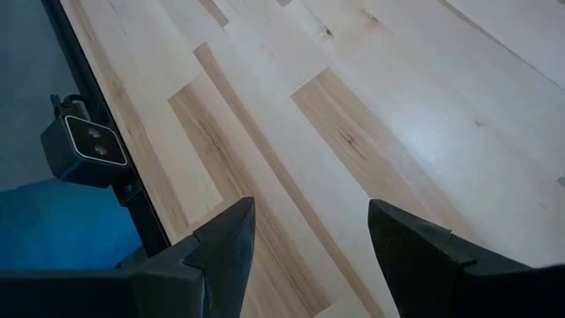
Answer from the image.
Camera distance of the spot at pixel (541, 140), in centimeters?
16.9 cm
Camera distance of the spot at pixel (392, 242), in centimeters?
8.5 cm
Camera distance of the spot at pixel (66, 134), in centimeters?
20.4 cm
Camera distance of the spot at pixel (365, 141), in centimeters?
19.8 cm
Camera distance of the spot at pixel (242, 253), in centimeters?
8.7 cm
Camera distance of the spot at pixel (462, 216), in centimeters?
17.1 cm
